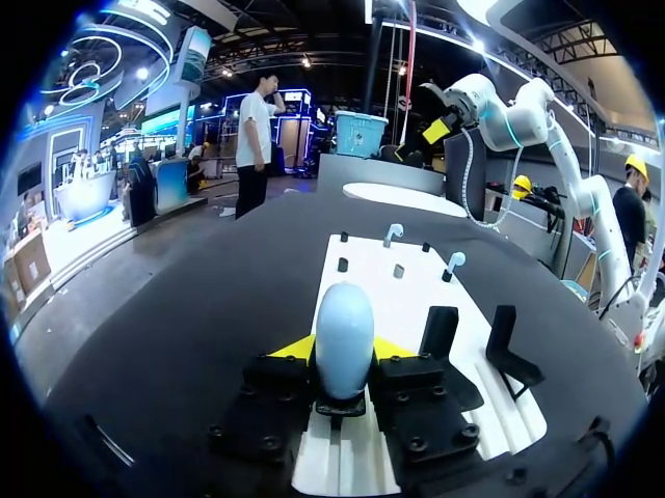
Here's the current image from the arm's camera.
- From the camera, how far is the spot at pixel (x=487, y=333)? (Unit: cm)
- Depth: 14.8 centimetres.
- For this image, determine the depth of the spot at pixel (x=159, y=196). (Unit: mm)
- 1942 millimetres, roughly.
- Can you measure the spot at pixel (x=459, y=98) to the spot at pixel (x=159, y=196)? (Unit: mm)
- Looks like 3023 millimetres.
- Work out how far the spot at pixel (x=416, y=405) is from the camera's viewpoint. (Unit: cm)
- I'd estimate 5.7 centimetres.
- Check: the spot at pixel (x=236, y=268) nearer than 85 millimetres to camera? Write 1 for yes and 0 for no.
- 0
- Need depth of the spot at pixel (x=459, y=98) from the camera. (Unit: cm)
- It's 31.6 centimetres away.
